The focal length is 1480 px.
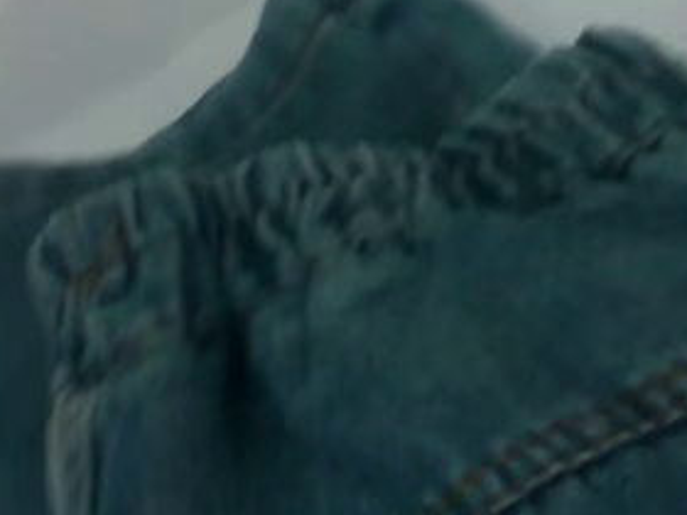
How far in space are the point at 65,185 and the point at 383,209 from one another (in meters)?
0.10

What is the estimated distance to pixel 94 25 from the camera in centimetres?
45.3

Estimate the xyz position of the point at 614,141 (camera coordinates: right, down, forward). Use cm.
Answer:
(6.1, -2.6, 33.2)

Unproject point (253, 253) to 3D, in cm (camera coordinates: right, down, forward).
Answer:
(-2.0, -0.1, 34.1)

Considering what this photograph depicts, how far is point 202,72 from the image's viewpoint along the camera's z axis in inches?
16.58

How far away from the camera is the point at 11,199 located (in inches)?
15.39

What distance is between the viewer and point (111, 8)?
454 mm

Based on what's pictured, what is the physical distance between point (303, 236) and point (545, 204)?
0.183ft

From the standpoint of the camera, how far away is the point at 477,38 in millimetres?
371

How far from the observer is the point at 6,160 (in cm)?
43.3

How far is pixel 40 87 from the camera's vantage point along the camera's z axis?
446mm

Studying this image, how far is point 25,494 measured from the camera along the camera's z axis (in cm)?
33.5

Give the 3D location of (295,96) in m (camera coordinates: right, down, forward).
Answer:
(-0.012, -0.042, 0.384)

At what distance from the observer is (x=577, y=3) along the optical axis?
378mm
